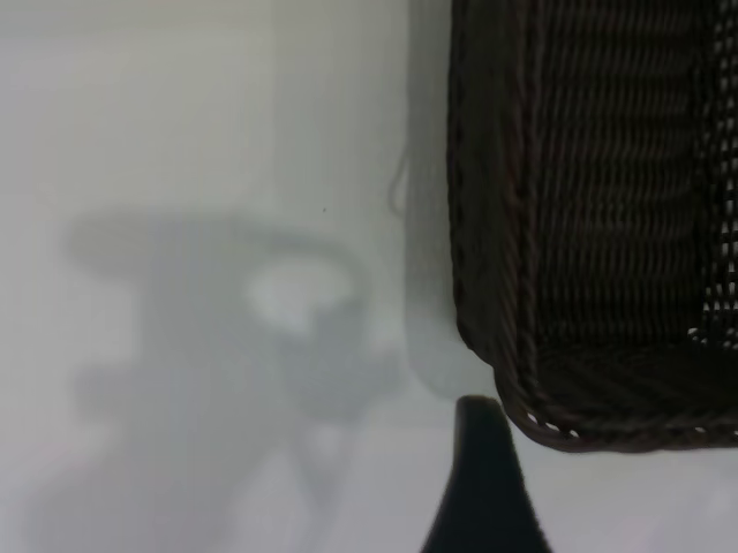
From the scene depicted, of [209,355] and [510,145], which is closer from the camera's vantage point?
[510,145]

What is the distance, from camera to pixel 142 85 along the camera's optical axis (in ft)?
1.14

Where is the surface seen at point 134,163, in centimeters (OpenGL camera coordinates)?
(-11.8, 5.9, -34.5)

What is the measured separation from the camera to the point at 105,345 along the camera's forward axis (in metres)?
0.34

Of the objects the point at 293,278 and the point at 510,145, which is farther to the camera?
the point at 293,278

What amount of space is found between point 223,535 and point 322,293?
13.0 cm

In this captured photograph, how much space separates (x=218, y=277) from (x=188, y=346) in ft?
0.12

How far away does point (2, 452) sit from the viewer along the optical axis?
1.091 ft

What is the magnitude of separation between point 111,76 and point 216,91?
0.05 metres

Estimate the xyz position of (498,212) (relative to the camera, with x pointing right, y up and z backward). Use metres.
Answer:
(0.048, 0.029, -0.280)

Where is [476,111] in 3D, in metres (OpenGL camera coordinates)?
(0.044, 0.077, -0.314)

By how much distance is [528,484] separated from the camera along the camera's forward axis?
39.0cm

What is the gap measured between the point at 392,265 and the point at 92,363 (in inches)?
6.12

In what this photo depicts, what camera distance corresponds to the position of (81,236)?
340mm

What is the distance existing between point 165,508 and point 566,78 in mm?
297

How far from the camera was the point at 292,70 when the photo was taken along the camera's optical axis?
1.188 ft

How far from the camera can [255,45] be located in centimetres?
35.8

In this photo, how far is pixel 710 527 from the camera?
41.5 cm

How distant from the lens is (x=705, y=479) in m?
0.41

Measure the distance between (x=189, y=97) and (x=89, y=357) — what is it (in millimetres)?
136
